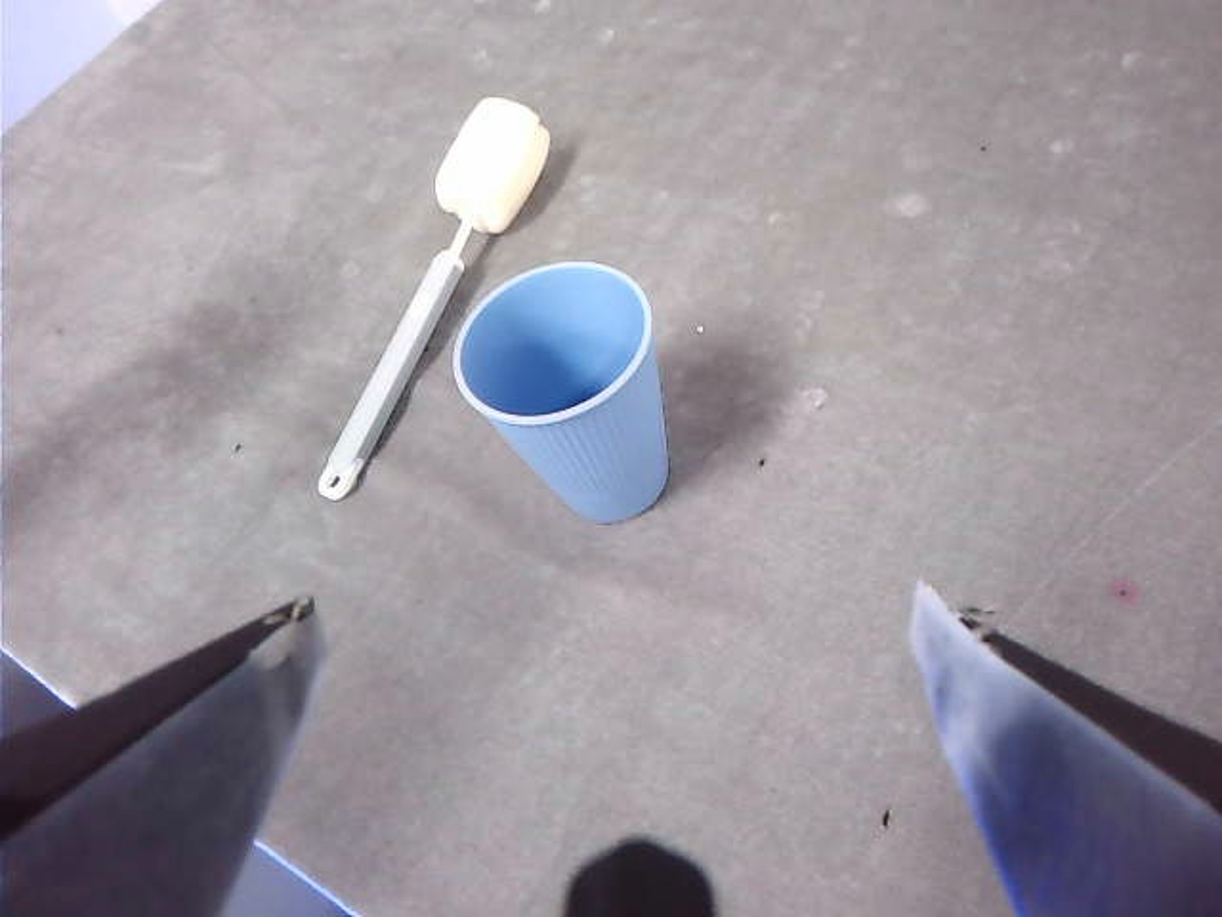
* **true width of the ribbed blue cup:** 75 mm
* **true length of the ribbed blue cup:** 110 mm
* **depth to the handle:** 507 mm
